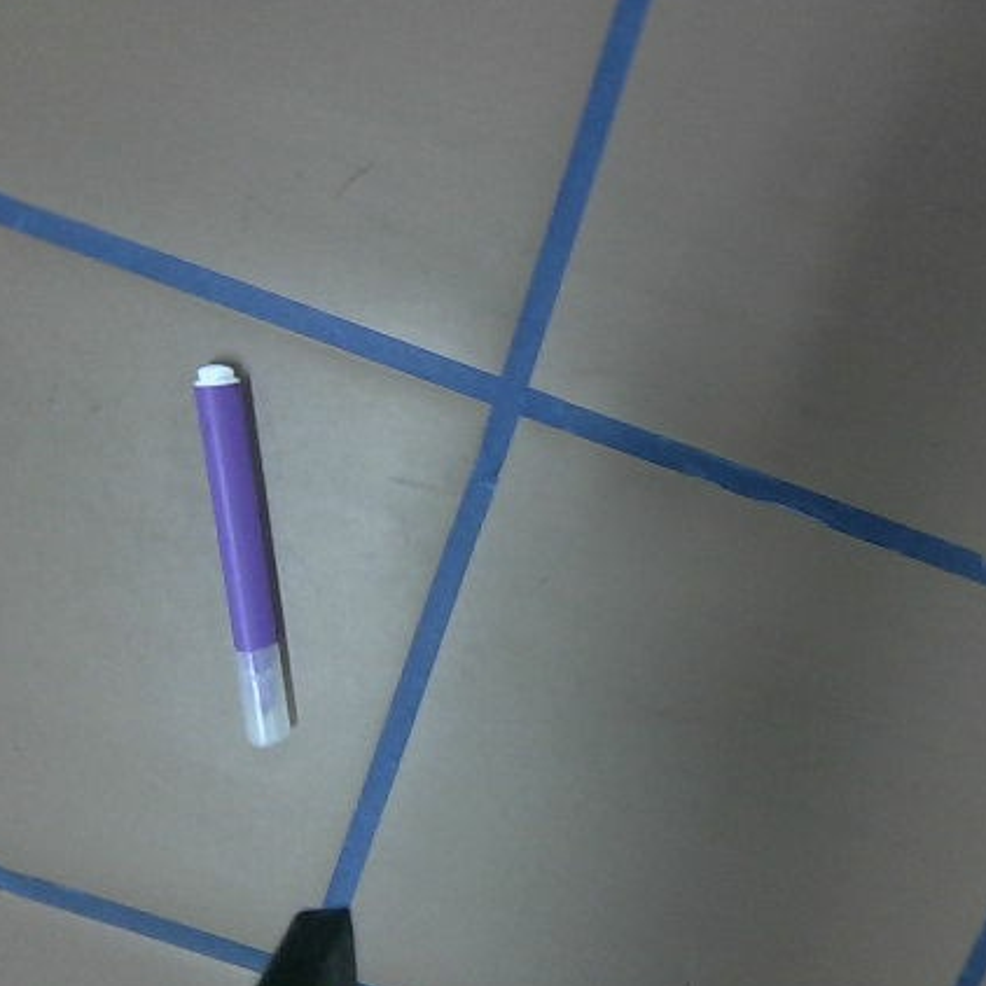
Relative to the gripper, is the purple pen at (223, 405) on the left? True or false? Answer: True
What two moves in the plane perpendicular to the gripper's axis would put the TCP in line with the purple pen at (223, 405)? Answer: Left by 13.8cm, up by 7.8cm
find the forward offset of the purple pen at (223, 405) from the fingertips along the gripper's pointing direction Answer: 20.9cm
